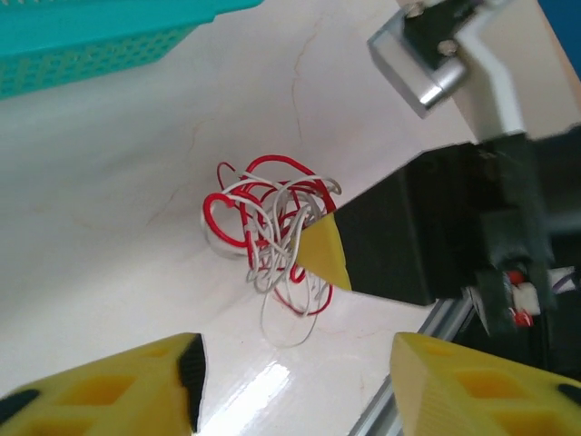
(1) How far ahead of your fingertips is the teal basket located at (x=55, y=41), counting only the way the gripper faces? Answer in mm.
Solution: 82 mm.
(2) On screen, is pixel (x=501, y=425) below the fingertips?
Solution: Yes.
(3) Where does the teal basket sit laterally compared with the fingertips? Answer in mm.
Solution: Left: 92 mm.
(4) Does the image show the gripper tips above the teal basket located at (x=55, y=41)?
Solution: No.
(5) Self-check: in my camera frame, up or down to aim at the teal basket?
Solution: Up.
